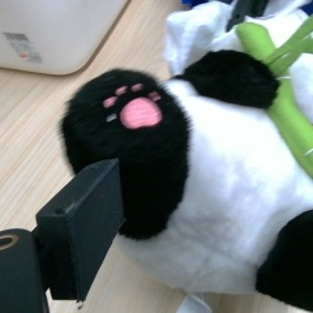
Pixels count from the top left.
[request] Depth of the point at (148, 187) from the viewer (m)? Digits only.
[reply] 0.12
[request] How far from the point at (200, 202) is the green bamboo stalk near (296, 128) (m)? Digits only.
[reply] 0.06
[request] If you measured from the camera, would the green bamboo stalk near (296, 128) or the point at (53, 235) be closer?
[reply] point at (53, 235)
[request] Tell me if the point at (28, 176) is farther away than the point at (282, 96).
[reply] Yes.
[request] Depth to the point at (200, 202), please. Report lengths in m. Digits only.
[reply] 0.13
[request] I'd like the distance from the camera to the point at (229, 101). Report lengths in m. Digits only.
[reply] 0.14
[request] the depth at the point at (31, 120) (m)? Digits only.
[reply] 0.31
